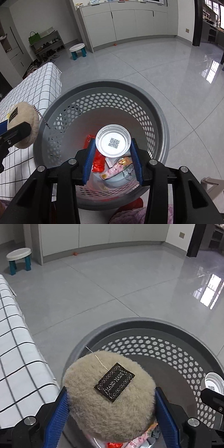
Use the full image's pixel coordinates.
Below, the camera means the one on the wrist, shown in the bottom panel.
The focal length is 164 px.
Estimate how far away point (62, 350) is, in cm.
79.9
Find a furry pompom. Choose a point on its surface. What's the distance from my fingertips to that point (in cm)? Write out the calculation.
Where the fingertips would meet: at (111, 390), depth ≈ 13.1 cm
Furry pompom: at (109, 396), depth ≈ 10.2 cm
Ahead = object depth - fingertip depth = 10.2 - 13.1 = -2.9 cm
Right of the fingertips ≈ -0.1 cm
Down from the fingertips ≈ -0.4 cm
Straight-line distance = sqrt(ahead^2 + right^2 + down^2) = sqrt((-2.9)^2 + (-0.1)^2 + (-0.4)^2) = 2.9 cm
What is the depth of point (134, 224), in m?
1.67
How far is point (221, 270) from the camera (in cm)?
204.9
